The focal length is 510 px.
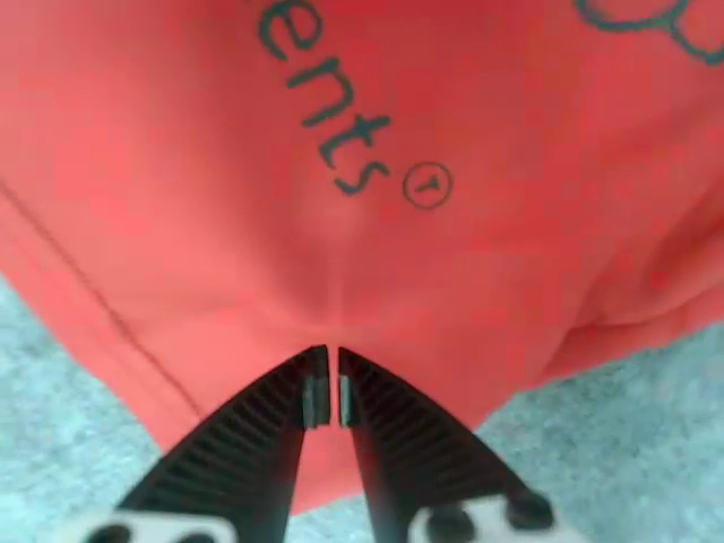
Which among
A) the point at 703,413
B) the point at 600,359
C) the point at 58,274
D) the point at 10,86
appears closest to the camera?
the point at 10,86

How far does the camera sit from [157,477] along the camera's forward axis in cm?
8.5

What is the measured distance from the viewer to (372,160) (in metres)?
0.120

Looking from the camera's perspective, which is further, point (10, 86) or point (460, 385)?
point (460, 385)

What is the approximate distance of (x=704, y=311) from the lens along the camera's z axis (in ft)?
0.493

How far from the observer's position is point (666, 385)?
16.6 cm

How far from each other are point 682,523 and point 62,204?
251 millimetres

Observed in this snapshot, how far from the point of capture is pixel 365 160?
120mm

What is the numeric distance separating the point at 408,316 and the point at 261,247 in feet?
0.143

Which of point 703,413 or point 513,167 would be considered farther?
point 703,413

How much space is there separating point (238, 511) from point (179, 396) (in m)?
0.075

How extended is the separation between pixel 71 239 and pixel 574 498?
19.2 cm

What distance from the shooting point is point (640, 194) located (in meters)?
0.127

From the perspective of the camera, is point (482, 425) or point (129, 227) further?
point (482, 425)

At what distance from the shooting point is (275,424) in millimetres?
102

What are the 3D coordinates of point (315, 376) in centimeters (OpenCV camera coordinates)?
(-1.1, 2.4, 11.9)

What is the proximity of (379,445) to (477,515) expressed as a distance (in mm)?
26

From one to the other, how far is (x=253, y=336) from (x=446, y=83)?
0.079 metres

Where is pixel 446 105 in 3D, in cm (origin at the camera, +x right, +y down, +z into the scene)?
(1.9, -3.8, 11.5)

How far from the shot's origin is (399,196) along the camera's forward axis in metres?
0.125

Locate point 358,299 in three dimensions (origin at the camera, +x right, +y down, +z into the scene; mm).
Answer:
(-1, 7, 136)

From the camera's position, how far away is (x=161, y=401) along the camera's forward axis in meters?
0.151

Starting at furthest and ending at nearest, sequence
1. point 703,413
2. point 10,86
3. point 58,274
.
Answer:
point 703,413, point 58,274, point 10,86
